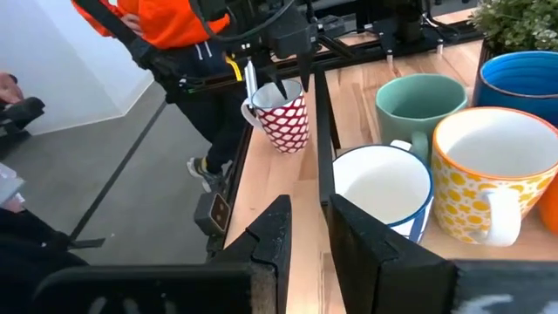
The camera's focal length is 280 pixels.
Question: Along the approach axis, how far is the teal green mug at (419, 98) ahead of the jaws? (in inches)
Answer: I'd say 9.4 in.

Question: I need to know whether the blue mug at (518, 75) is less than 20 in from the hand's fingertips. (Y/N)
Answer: Y

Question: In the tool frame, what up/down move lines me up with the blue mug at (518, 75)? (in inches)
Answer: Move the gripper 1.3 in up.

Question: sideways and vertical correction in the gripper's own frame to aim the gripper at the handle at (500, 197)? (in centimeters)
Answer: It's 14.1 cm right and 3.9 cm down in the gripper's frame.

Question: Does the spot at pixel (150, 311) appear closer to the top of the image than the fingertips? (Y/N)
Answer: N.

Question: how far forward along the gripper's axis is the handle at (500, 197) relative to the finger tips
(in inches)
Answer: 3.1 in along the approach axis.

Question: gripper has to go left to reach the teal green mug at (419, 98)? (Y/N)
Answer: N

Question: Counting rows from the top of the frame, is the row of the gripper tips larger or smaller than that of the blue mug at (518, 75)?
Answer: The row number is larger for the gripper tips.

